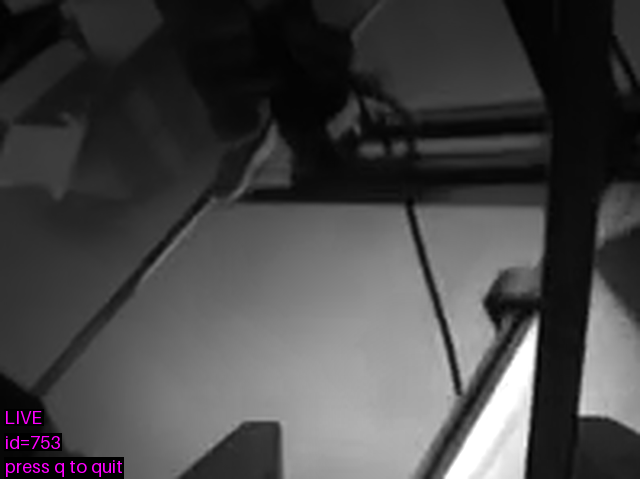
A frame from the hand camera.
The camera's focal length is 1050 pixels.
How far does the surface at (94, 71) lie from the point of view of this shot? 2.69 meters
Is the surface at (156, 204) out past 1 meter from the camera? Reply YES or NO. YES
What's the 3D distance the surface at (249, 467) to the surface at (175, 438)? 1.99 meters
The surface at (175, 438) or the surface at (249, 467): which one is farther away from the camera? the surface at (175, 438)
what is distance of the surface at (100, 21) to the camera 2.91 meters
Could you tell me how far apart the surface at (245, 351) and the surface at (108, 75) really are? 0.89 meters
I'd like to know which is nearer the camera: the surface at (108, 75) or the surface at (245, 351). the surface at (245, 351)
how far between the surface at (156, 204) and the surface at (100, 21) 0.54 meters
